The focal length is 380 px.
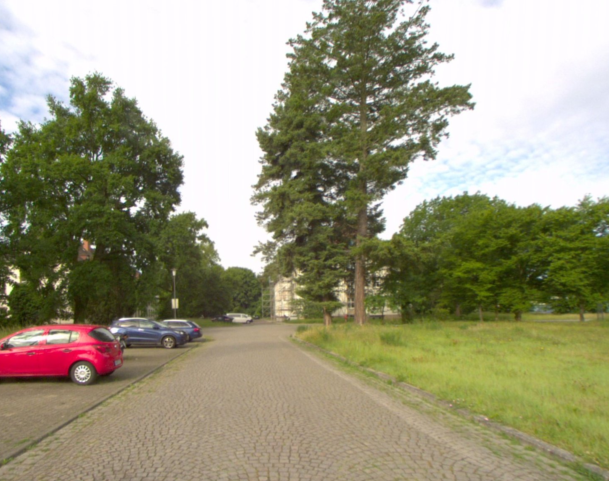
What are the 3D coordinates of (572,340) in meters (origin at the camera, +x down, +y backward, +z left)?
(4.25, -17.07, -10.77)

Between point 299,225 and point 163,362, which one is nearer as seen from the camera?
point 163,362

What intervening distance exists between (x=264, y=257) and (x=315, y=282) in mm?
6154

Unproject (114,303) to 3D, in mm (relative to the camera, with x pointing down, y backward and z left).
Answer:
(8873, -52090, 28066)

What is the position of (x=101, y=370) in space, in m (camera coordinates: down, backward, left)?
(3.02, -8.15, 4.87)

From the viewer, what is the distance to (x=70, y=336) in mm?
8317

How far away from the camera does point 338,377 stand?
986 centimetres

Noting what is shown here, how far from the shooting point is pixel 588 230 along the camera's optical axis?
110 feet

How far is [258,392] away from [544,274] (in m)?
36.1

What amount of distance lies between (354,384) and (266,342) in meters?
13.4

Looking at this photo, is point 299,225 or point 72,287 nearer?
point 299,225

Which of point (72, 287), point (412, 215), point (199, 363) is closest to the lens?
point (199, 363)

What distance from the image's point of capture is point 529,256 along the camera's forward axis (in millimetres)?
35185

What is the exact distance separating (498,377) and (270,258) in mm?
29569

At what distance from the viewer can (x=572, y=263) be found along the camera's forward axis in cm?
3382

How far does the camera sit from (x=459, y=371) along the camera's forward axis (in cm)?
1014

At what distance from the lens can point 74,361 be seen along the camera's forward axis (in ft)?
26.3

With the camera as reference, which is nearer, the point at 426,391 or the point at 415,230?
the point at 426,391

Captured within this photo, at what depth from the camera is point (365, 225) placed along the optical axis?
32.3m

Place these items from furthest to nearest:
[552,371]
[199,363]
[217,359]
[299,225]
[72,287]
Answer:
[72,287]
[299,225]
[217,359]
[199,363]
[552,371]

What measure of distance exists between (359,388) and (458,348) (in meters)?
8.26

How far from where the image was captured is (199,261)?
248 feet

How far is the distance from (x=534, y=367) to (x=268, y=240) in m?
27.6
